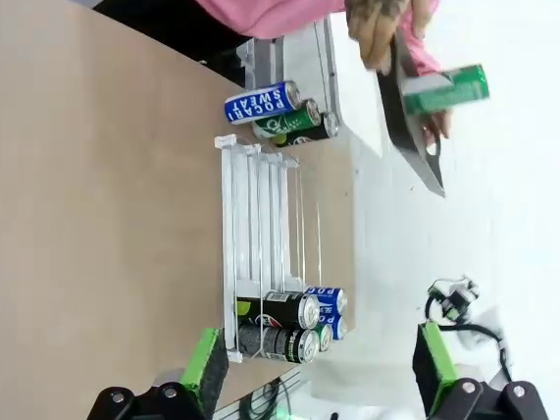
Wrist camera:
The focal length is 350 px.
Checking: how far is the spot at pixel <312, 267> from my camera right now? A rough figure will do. 35 in
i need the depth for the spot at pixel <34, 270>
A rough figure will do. 12 in
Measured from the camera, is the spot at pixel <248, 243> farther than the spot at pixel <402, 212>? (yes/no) No
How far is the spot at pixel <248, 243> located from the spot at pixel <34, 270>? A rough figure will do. 15 in
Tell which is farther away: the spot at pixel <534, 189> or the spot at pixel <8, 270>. The spot at pixel <534, 189>
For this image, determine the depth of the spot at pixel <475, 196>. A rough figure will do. 70 in
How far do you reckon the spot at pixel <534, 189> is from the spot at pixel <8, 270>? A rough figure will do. 85 in
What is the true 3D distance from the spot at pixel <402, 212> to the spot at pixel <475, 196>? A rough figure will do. 17 in
